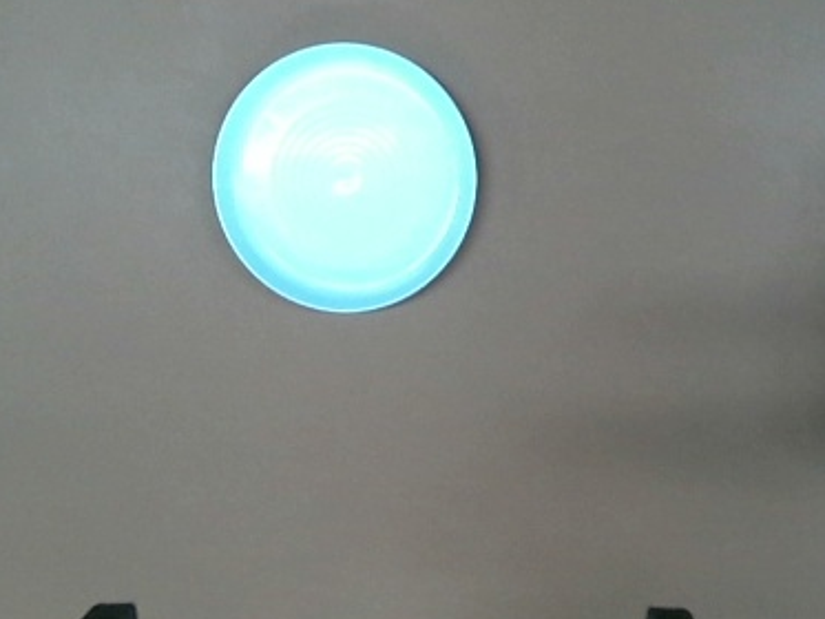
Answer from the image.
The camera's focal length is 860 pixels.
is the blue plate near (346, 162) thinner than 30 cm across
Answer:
Yes
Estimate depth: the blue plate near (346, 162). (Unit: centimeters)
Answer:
60.2 cm
